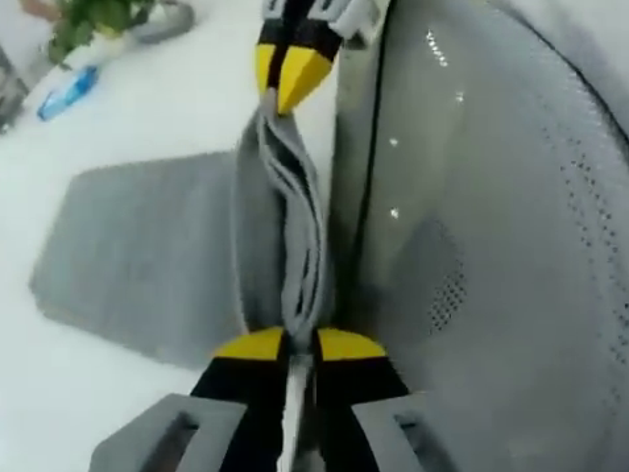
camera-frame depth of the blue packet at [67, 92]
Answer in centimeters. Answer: around 36.7 centimeters
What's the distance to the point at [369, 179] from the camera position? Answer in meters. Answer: around 0.237 meters
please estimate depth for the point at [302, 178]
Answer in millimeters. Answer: around 162 millimeters
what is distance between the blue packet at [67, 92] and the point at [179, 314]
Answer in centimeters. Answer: around 59.5 centimeters
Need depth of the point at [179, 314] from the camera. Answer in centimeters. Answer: around 18.8 centimeters
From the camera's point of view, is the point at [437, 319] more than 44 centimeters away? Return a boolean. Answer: false
